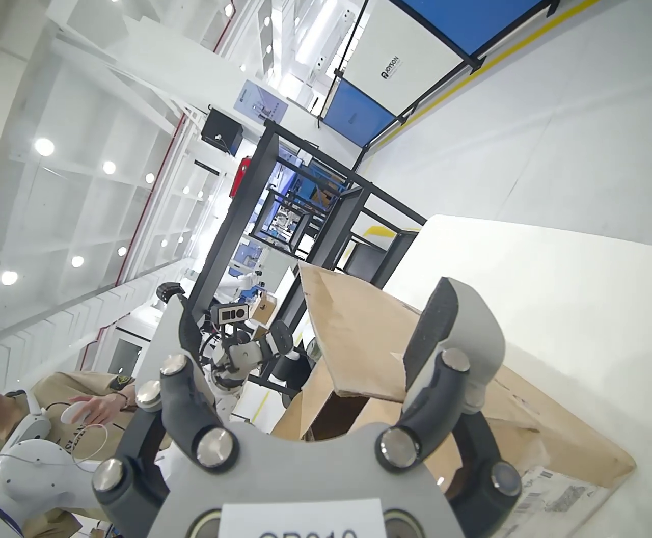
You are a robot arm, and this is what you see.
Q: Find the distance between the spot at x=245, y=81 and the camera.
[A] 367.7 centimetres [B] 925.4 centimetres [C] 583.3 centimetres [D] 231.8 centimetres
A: A
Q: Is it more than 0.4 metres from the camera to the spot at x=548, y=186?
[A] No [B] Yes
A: B
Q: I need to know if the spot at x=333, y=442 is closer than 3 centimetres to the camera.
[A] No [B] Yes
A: A
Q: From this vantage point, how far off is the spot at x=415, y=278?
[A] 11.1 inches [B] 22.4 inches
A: B
